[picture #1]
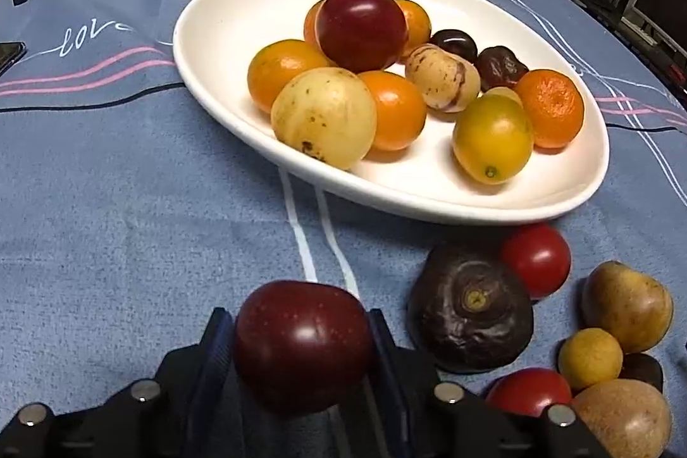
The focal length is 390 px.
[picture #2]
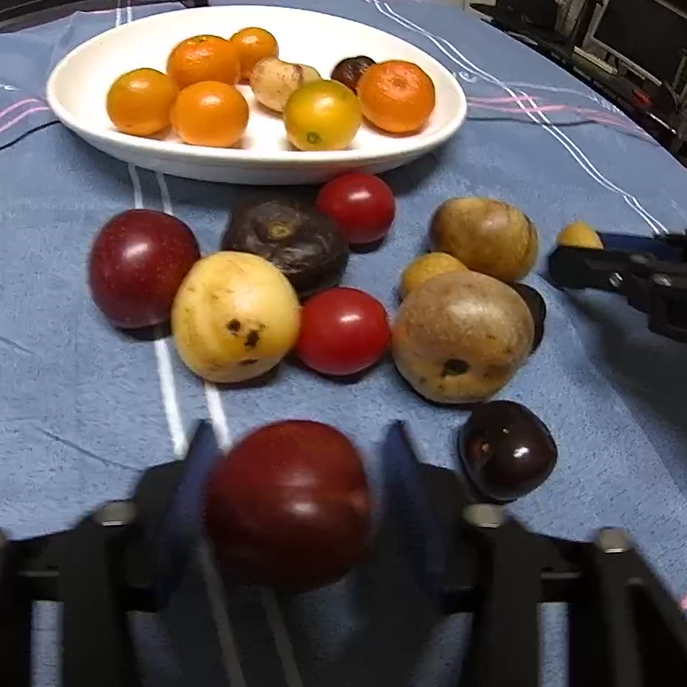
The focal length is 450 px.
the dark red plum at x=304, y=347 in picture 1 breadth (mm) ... 38
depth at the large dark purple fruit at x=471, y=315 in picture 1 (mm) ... 111
